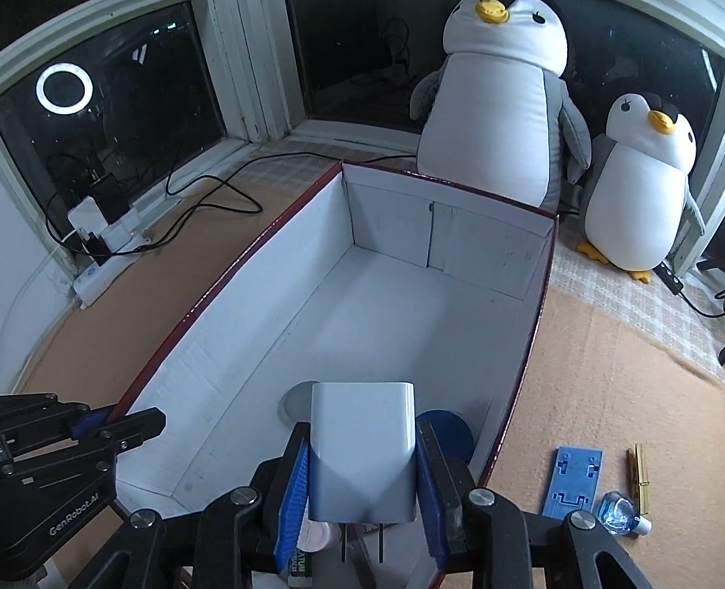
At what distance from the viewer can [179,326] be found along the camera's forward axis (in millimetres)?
185

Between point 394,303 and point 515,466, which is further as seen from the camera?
point 394,303

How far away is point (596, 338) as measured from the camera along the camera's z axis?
0.266 m

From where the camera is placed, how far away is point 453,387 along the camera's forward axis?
0.817 feet

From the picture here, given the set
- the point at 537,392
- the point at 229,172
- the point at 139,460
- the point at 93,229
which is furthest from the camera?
the point at 229,172

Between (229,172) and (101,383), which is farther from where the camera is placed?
(229,172)

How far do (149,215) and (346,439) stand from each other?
0.518m

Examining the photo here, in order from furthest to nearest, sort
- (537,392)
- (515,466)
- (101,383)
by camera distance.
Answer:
(101,383), (537,392), (515,466)

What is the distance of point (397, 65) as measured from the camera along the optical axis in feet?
2.589

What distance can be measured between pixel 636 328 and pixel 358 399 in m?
0.331

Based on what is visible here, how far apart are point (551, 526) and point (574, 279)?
32.5cm

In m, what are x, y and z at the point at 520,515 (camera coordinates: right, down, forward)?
(0.037, 0.049, 0.060)

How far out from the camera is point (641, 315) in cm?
28.2

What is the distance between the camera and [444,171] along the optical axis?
0.358 meters

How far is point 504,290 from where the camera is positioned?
0.988ft

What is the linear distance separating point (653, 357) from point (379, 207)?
31.0 cm

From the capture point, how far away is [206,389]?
8.76 inches

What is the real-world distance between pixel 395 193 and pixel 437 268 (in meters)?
0.086

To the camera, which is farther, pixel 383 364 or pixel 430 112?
pixel 430 112

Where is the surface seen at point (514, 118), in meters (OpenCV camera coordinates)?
(0.146, -0.178, 0.281)

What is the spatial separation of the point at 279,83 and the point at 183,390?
0.543 metres

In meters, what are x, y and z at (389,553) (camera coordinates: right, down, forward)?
(0.018, 0.164, 0.173)

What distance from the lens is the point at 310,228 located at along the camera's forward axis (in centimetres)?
27.9
